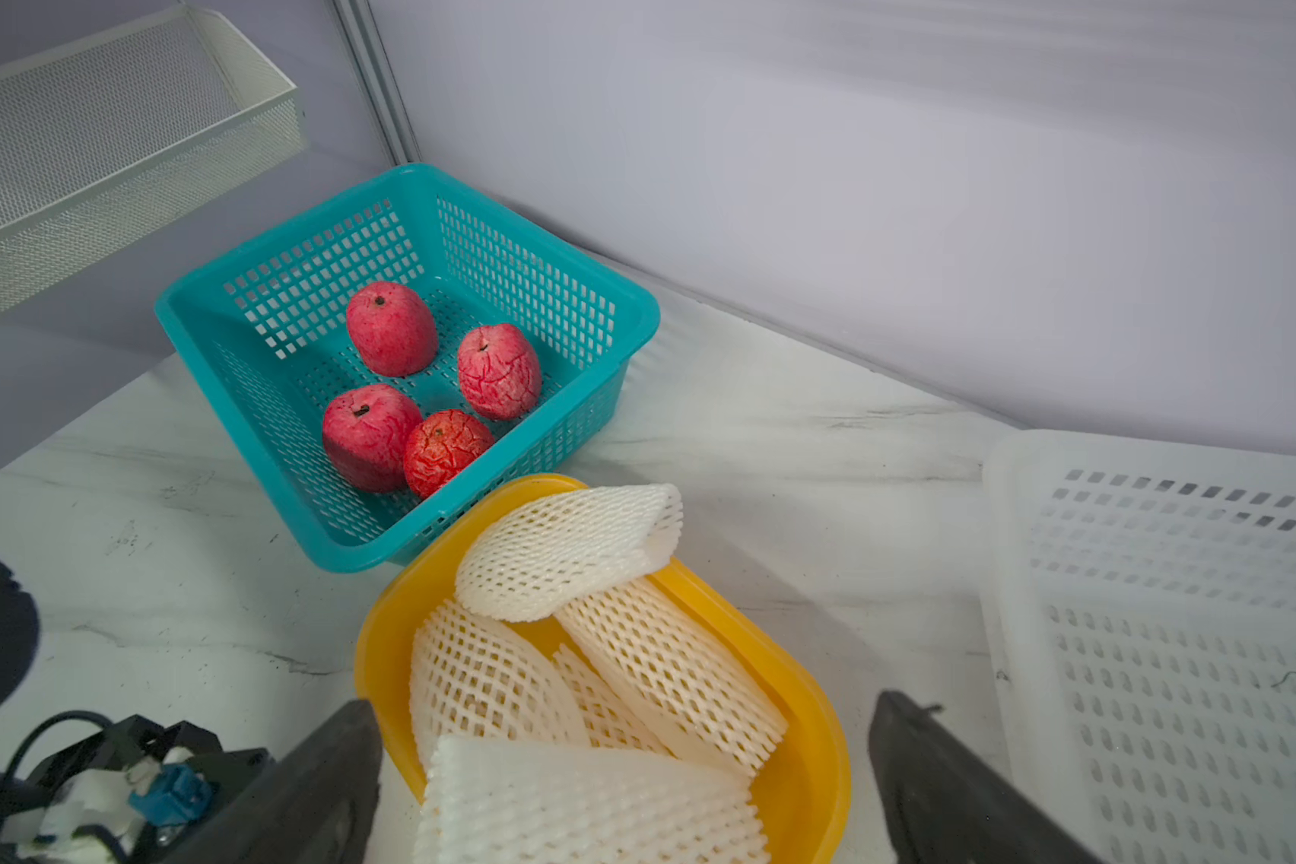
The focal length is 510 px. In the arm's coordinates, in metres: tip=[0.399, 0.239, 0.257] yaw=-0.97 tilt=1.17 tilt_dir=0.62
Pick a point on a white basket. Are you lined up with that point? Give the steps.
White basket: pixel (1161, 659)
Spot straight below the gripper: (638, 813)
Offset right in the picture: about 0.307 m
Offset up in the picture: about 0.080 m
Picture right, in the arm's axes = (cos(yaw), sin(yaw)) = (cos(-0.97), sin(-0.97)) = (0.565, -0.825)
Picture up, in the arm's axes = (-sin(yaw), cos(yaw)) = (0.825, 0.565)
Move = offset right * picture right + offset up * picture up = 0.307 * (0.565, -0.825) + 0.080 * (0.825, 0.565) = (0.239, -0.208) m
New position = tip + move = (0.399, 0.239) + (0.239, -0.208) = (0.638, 0.031) m
Distance to move = sqrt(0.239^2 + (-0.208)^2) = 0.317 m
Lined up (within 0.02 m)? 0.317 >= 0.02, so no
